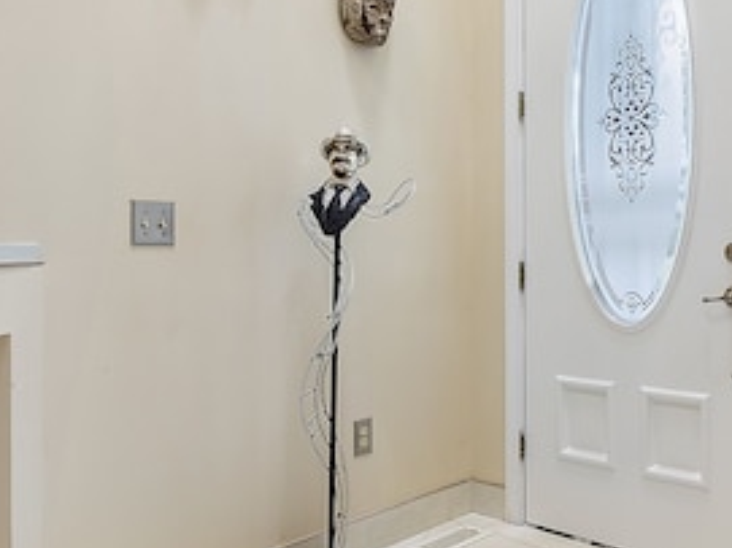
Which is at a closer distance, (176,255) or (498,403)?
(176,255)

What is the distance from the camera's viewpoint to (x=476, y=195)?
2931 mm

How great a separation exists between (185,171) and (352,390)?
876mm

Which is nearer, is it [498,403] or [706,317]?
[706,317]

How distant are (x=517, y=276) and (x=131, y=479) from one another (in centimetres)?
139

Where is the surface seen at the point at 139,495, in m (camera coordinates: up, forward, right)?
(-0.57, 2.18, -0.56)

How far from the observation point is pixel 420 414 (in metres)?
2.80

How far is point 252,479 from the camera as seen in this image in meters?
2.39

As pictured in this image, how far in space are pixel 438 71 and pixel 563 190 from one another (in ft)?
2.16

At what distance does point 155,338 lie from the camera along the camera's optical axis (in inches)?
86.4

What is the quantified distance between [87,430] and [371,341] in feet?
2.95

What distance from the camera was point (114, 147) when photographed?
2.11m

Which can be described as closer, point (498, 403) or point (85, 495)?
point (85, 495)

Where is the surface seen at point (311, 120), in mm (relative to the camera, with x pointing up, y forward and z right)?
(484, 2478, -145)

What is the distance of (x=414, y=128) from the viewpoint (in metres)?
2.75

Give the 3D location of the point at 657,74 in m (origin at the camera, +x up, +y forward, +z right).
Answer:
(0.65, 2.31, 0.94)

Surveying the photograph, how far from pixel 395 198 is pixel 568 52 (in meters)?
0.79

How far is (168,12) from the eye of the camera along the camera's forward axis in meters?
2.18

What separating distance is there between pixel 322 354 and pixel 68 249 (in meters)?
0.79

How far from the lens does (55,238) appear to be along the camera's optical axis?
6.67ft

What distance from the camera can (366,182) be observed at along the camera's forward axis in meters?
2.62
